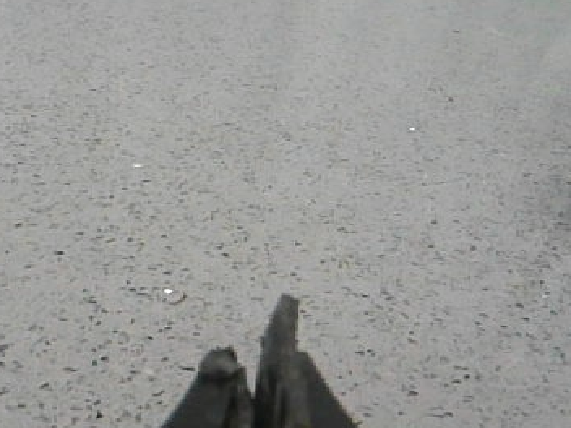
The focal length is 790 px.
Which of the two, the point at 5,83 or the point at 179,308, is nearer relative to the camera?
the point at 179,308

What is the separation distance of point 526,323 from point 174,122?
0.590 feet

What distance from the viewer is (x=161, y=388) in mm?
208

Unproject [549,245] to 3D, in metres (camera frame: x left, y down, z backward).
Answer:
(-0.103, 0.012, -0.314)

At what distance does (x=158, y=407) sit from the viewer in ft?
0.660

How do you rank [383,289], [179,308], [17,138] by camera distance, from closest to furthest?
[179,308], [383,289], [17,138]

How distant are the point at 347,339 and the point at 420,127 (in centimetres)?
19.0

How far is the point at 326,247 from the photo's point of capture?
0.285m

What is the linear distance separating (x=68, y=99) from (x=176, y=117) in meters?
0.049

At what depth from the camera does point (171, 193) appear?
0.301 m

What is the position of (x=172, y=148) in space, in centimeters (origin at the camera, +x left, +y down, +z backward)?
(4.8, -2.8, -33.7)

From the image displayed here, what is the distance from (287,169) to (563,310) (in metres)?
0.124

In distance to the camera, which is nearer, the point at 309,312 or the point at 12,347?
the point at 12,347

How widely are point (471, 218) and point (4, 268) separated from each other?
18.1cm

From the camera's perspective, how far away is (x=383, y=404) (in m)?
0.216

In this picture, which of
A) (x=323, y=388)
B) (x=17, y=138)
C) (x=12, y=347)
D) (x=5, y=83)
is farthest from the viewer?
(x=5, y=83)

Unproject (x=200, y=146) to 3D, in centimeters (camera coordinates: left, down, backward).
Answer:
(3.7, -2.9, -34.3)

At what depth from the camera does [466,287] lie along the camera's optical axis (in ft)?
0.905

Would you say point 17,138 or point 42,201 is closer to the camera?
point 42,201

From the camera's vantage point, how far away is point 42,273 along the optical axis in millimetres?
244

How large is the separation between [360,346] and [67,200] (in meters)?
0.120

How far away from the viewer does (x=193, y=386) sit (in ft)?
0.347

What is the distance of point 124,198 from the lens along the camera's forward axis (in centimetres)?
29.3
